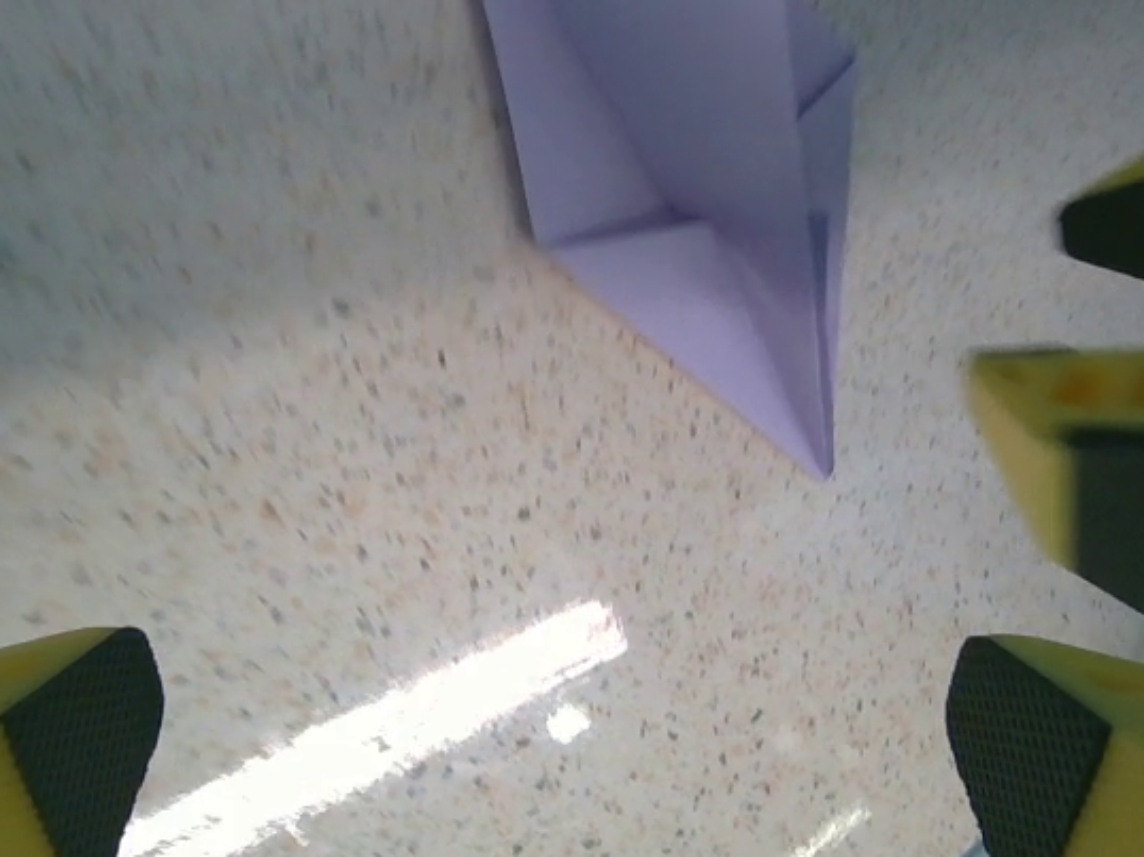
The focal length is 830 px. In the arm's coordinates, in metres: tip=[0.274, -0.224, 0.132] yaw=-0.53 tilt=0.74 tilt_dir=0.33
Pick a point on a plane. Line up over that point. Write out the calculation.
Plane: pixel (677, 137)
Spot straight below the gripper: (293, 538)
Offset right in the picture ≈ 0.104 m
Offset up in the picture ≈ 0.112 m
Picture right, in the arm's axes = (cos(yaw), sin(yaw)) = (cos(-0.53), sin(-0.53)) = (0.863, -0.506)
Picture up, in the arm's axes = (-sin(yaw), cos(yaw)) = (0.506, 0.863)
Move = offset right × picture right + offset up × picture up = 0.104 × (0.863, -0.506) + 0.112 × (0.506, 0.863) = (0.146, 0.044) m
Goal = tip + move = (0.274, -0.224) + (0.146, 0.044) = (0.420, -0.180) m
Distance to move = √(0.146² + 0.044²) = 0.152 m
Already lined up (within 0.02 m)? 0.152 ≥ 0.02, so no
